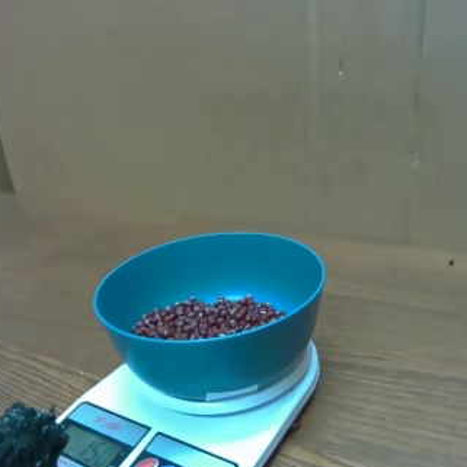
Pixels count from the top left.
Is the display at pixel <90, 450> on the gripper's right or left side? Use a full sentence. Relative to the end effector, the display at pixel <90, 450> falls on the left.
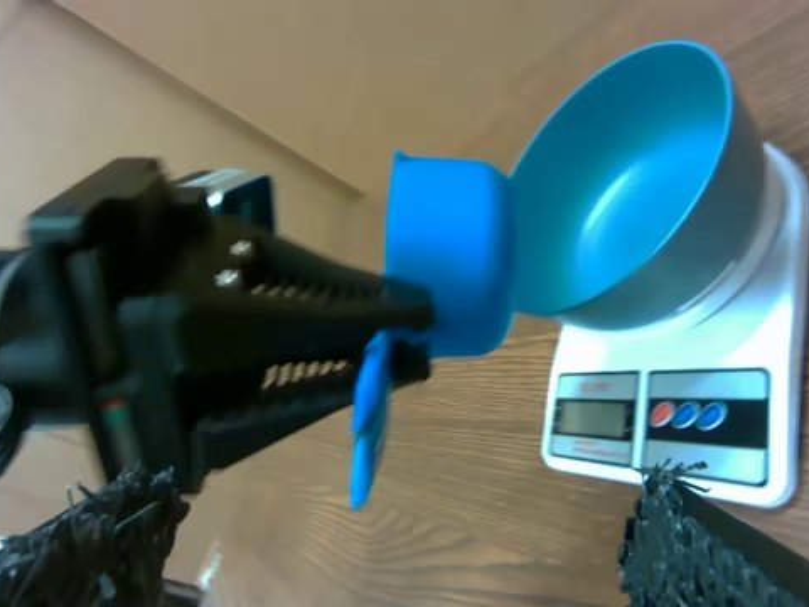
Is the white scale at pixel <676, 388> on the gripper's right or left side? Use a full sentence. Relative to the end effector, the white scale at pixel <676, 388> falls on the right.
